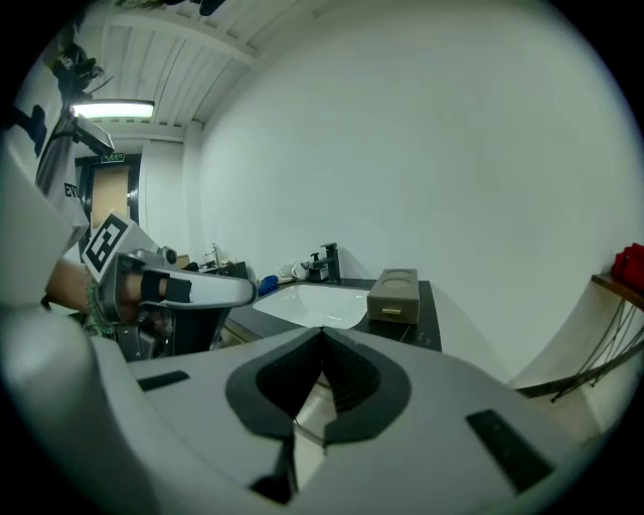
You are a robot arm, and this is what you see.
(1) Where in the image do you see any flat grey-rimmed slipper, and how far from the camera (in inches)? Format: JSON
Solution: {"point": null, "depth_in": null}
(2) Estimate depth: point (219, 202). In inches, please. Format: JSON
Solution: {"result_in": 50.6}
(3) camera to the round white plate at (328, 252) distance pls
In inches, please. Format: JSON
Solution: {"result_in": null}
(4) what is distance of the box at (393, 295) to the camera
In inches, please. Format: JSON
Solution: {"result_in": 13.0}
